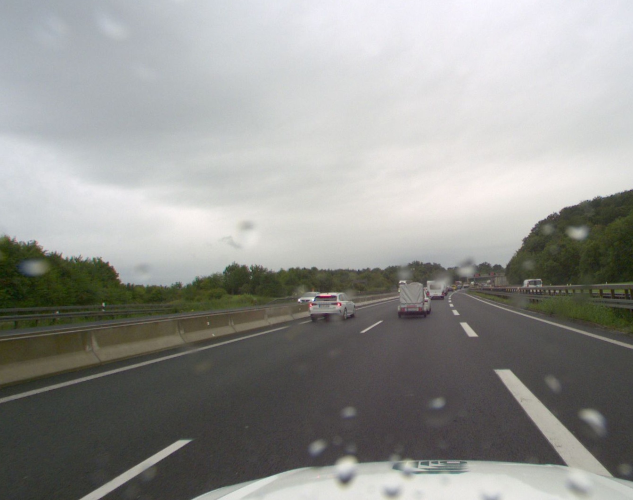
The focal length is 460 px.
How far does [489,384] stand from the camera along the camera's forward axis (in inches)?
262

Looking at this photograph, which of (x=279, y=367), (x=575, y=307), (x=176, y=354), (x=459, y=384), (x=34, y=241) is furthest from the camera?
(x=34, y=241)

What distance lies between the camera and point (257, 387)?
25.0 ft

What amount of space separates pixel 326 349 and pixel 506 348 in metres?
4.63

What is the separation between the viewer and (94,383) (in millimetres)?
8993

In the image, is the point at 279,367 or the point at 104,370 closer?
the point at 279,367

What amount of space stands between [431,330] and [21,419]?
12.4 metres

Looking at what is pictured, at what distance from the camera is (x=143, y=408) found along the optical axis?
6749 mm

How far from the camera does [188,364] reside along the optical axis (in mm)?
10862

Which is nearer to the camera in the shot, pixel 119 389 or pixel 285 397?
pixel 285 397

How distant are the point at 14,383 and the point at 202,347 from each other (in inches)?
201

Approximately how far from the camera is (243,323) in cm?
1939

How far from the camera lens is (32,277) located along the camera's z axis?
254 ft

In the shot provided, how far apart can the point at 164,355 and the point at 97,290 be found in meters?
83.2

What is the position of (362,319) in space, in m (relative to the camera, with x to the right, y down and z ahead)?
(2.56, 3.60, 23.90)

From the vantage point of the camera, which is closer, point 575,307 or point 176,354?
point 176,354

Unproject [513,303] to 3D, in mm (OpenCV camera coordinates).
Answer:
(16084, 4222, 34460)

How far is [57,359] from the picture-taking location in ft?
34.8

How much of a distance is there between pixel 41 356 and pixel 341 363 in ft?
19.0

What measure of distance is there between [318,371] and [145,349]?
6227mm

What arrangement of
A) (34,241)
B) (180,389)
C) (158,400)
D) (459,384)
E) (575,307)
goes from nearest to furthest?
1. (459,384)
2. (158,400)
3. (180,389)
4. (575,307)
5. (34,241)

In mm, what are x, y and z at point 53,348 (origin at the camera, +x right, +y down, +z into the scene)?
(-5061, 2008, 10573)

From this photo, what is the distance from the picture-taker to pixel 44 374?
33.2 feet
